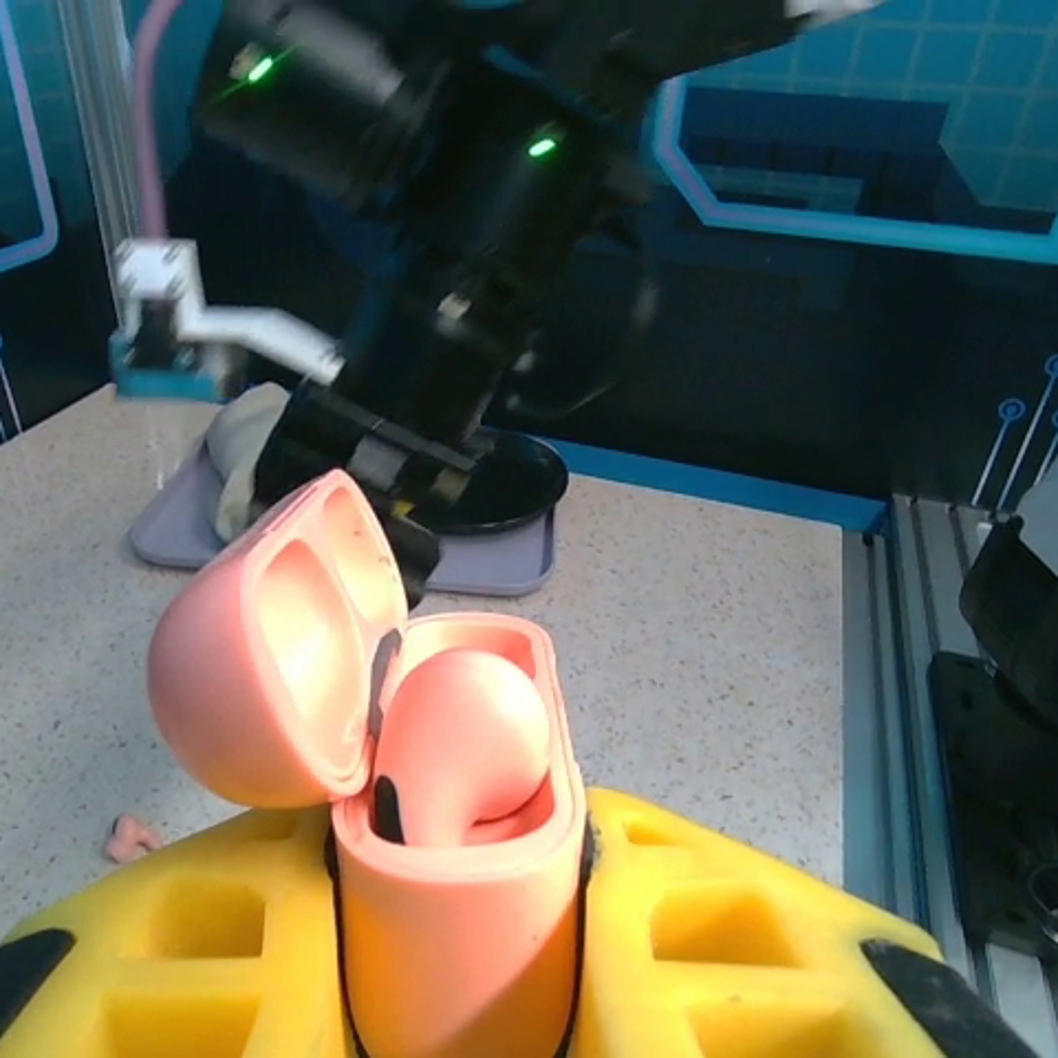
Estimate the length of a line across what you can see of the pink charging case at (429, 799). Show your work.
Real size: about 4.8 cm
Edge pixels: (254, 529), (568, 1015)
Size in the image = sqrt((568 - 254)^2 + (1015 - 529)^2) = 579 px
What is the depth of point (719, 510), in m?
0.684
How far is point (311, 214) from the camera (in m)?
0.777
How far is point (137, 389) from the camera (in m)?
0.279
